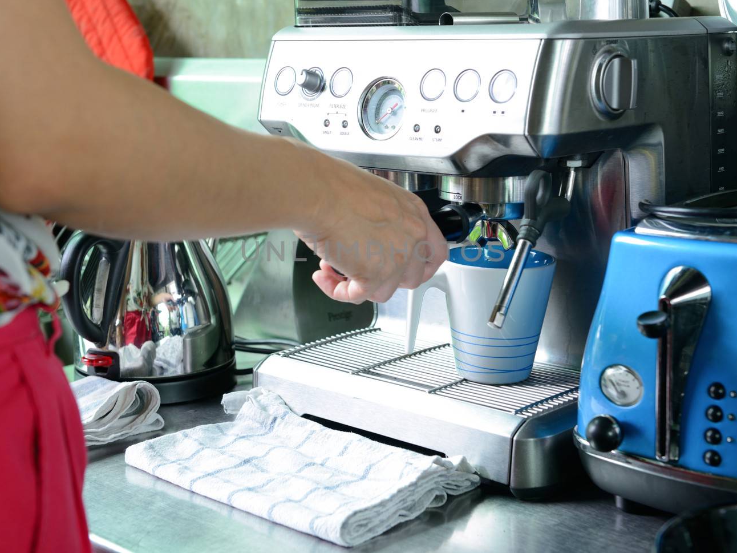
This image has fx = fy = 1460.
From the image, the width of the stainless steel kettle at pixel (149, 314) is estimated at one hundred ninety-three millimetres.
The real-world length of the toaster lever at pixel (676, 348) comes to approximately one hundred thirty-five millimetres.
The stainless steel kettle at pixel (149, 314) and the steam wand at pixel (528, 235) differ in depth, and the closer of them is the steam wand.
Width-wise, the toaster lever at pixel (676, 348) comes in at forty-one millimetres.
